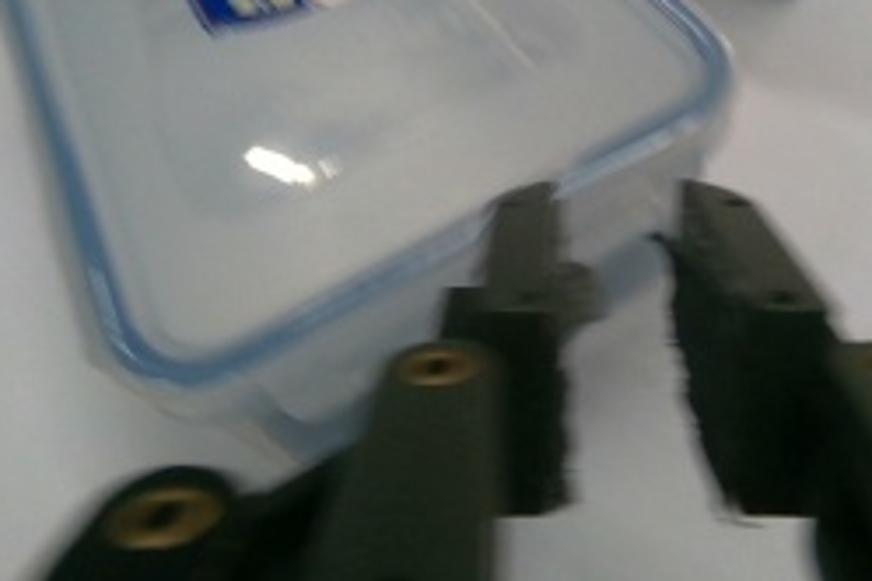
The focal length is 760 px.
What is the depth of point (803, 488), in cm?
7.9
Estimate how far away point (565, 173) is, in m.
0.137
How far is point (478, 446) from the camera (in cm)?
6.2
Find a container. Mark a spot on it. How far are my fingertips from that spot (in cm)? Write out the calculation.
Where the fingertips would meet: pixel (611, 261), depth ~ 11.2 cm
Container: pixel (344, 36), depth ~ 15.9 cm
Ahead = object depth - fingertip depth = 15.9 - 11.2 = 4.7 cm
Right of the fingertips ~ -5.2 cm
Down from the fingertips ~ -4.4 cm
Straight-line distance = sqrt(ahead**2 + right**2 + down**2) = sqrt(4.7**2 + (-5.2)**2 + (-4.4)**2) = 8.3 cm
